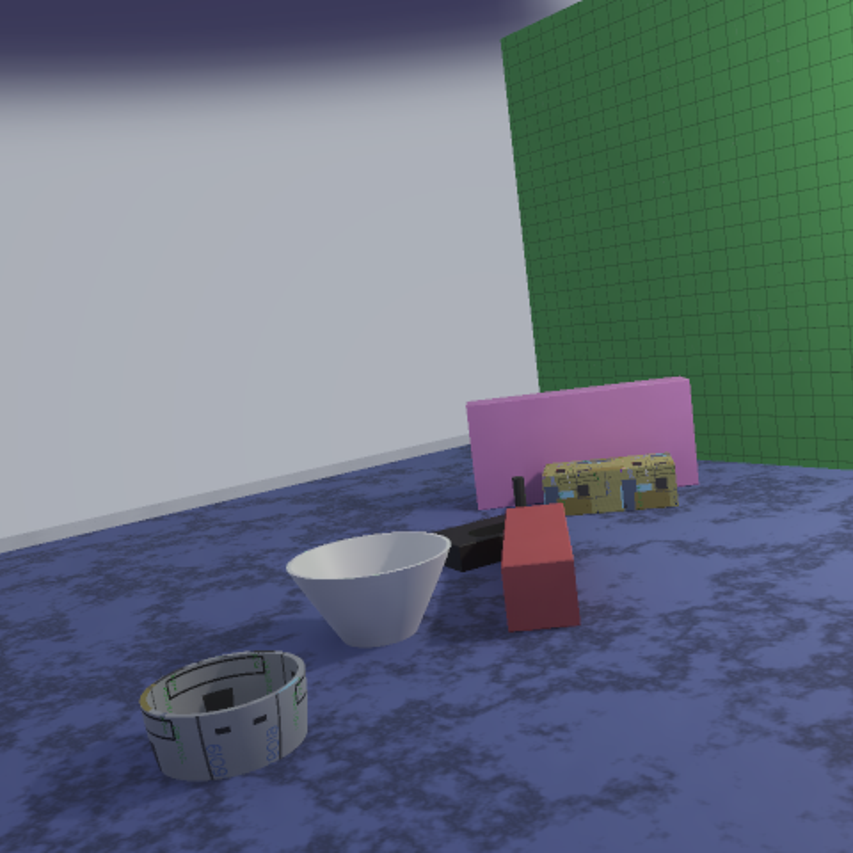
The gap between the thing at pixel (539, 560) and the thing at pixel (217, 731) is 0.136 m.
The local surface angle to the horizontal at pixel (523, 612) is 90°.
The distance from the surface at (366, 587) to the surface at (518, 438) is 0.382 m.
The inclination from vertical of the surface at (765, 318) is 0°.
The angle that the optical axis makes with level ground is 7°.
